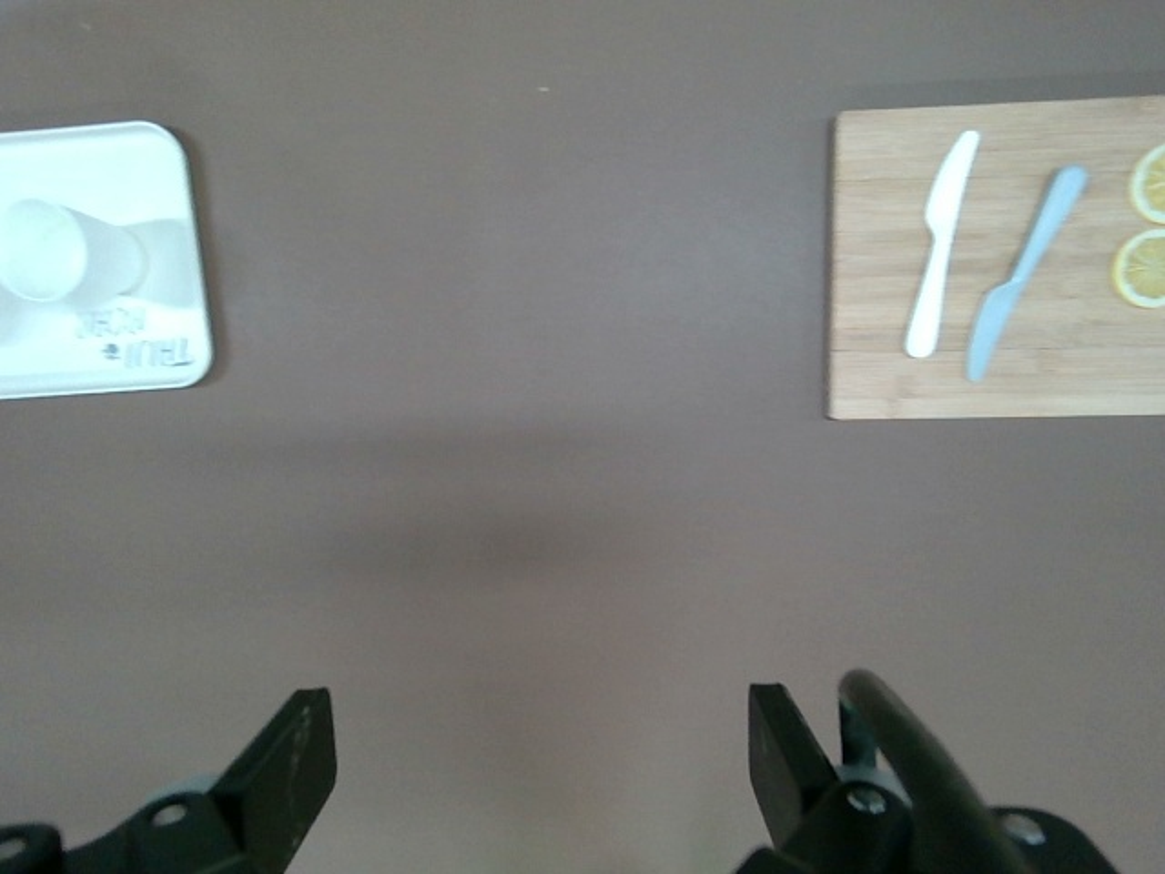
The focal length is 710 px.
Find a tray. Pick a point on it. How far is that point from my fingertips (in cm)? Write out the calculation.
Where the fingertips would meet: at (540, 696), depth ≈ 16.4 cm
Tray: at (155, 345), depth ≈ 61.1 cm
Forward = object depth - fingertip depth = 61.1 - 16.4 = 44.7 cm
Right of the fingertips ≈ -36.6 cm
Down from the fingertips ≈ -14.3 cm
Total distance = sqrt(forward^2 + right^2 + down^2) = sqrt(44.7^2 + (-36.6)^2 + (-14.3)^2) = 59.5 cm
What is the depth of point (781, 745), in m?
0.122
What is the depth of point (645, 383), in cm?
58.8
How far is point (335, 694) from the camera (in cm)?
65.1
